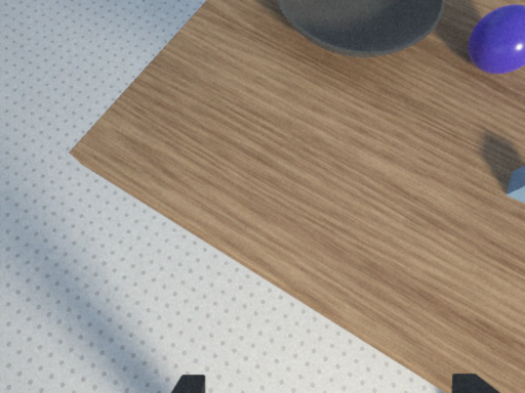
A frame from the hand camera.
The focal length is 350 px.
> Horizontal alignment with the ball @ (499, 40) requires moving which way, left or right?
Right.
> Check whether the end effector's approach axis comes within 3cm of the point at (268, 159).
No.
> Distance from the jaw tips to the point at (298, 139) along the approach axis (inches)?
9in.
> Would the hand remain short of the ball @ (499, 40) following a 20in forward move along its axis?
No.
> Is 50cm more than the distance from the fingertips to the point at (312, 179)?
Yes.
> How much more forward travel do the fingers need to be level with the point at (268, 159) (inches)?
8in.
